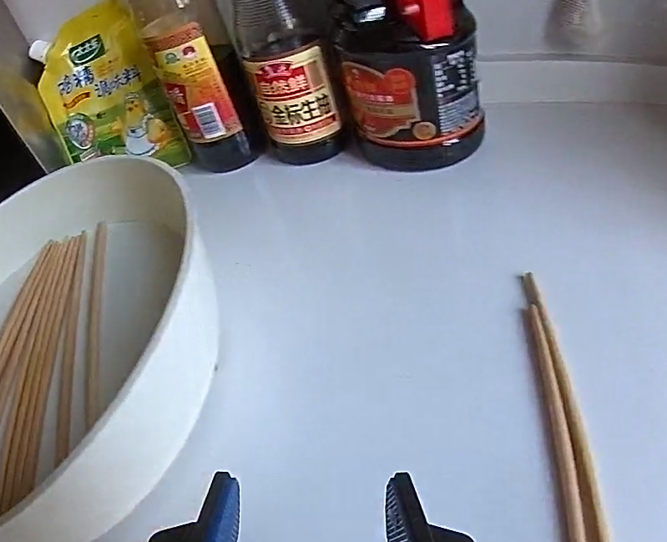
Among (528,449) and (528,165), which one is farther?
(528,165)

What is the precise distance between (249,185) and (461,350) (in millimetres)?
228

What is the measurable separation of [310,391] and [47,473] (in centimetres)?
15.7

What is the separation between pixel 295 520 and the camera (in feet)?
0.720

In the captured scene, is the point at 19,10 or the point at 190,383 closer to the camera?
the point at 190,383

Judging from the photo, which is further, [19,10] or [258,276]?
[19,10]

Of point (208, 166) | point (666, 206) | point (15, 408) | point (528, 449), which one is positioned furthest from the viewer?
point (208, 166)

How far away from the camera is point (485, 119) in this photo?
1.342 ft

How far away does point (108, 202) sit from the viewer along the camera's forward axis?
36.7 cm

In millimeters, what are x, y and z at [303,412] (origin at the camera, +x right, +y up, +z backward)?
(-16, -73, -260)

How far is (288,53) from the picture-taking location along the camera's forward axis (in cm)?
33.8

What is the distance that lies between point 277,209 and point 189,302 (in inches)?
6.43

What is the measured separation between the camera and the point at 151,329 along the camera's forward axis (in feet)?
0.960

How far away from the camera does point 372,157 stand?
0.386m

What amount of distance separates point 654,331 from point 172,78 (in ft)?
1.199

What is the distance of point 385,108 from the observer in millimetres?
340

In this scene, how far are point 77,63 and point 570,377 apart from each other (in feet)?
1.536

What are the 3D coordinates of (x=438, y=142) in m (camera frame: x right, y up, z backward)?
(0.074, 0.093, -0.354)

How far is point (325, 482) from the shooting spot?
0.230 m

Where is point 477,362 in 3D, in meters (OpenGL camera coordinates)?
(0.075, -0.046, -0.257)

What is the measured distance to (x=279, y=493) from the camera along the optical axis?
0.231 meters

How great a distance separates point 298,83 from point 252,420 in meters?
0.235

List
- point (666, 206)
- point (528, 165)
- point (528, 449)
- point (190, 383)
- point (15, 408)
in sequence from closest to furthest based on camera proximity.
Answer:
point (528, 449), point (190, 383), point (15, 408), point (666, 206), point (528, 165)
